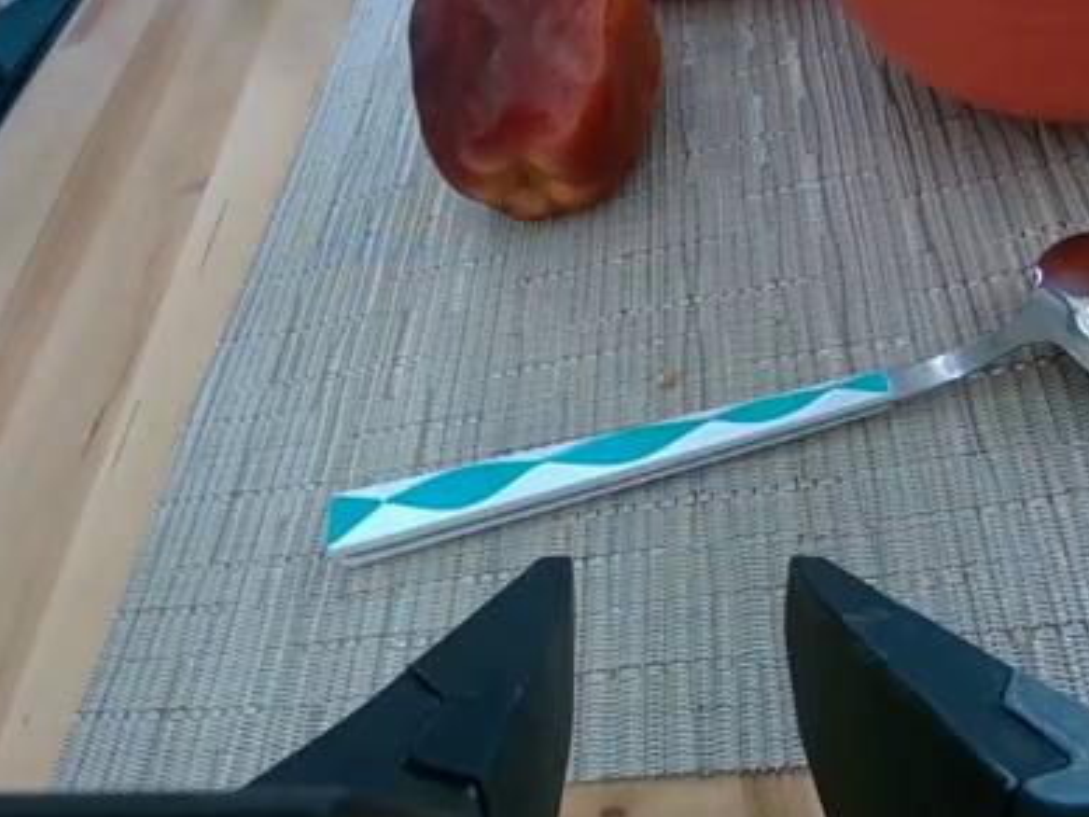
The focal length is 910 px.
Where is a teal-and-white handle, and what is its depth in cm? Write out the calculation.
Location: (390, 516)
Endpoints: (326, 532), (888, 405)
Span in pixels = sqrt((888 - 326)^2 + (532 - 405)^2) = 576 px
Real span ≈ 11.9 cm
Distance = focal length * real span / span in pixels = 910 * 11.9 / 576 = 18.8 cm
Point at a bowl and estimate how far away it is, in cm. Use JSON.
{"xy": [1051, 34], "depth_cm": 16.3}
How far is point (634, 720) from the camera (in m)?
0.161
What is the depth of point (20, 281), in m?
0.327
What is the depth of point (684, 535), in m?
0.179
